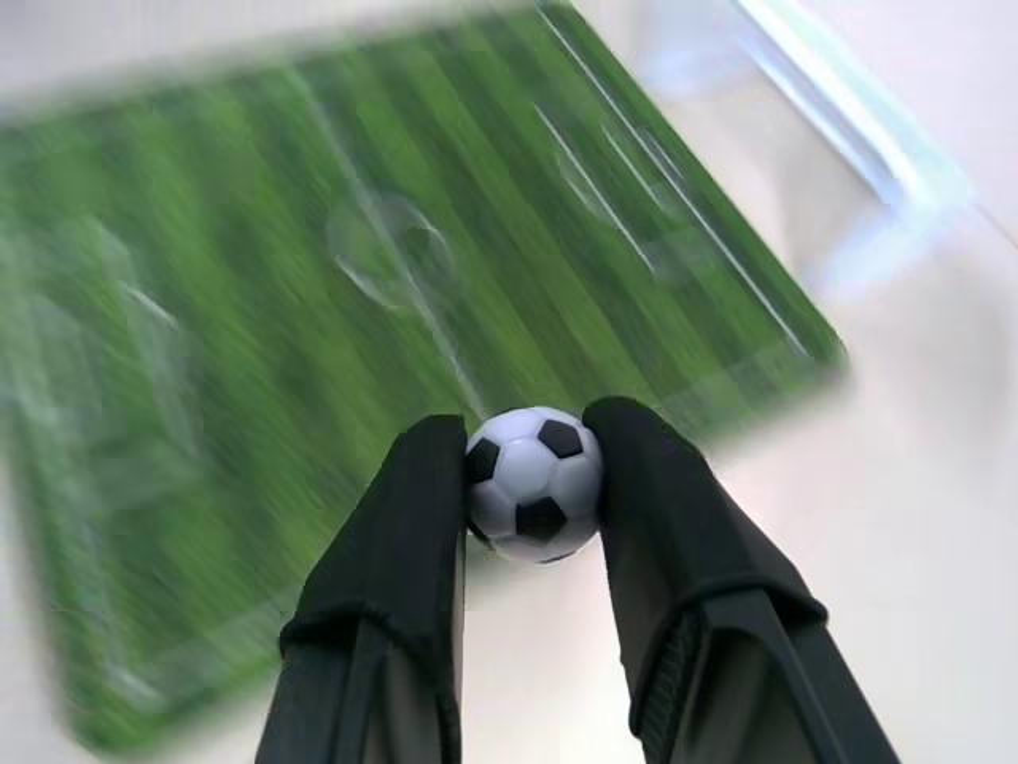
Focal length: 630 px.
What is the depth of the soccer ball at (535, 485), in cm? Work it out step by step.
Actual size: about 2.1 cm
Edge pixels: (535, 408), (535, 562)
Apparent size = 562 - 408 = 154 px
Distance from the camera = focal length * actual size / apparent size = 630 * 2.1 / 154 = 8.6 cm
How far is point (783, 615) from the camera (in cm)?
6.1
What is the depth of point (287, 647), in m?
0.060
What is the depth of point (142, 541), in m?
0.157
